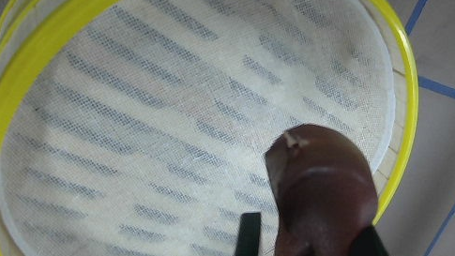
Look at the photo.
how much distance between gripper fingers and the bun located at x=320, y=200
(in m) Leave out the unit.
0.024

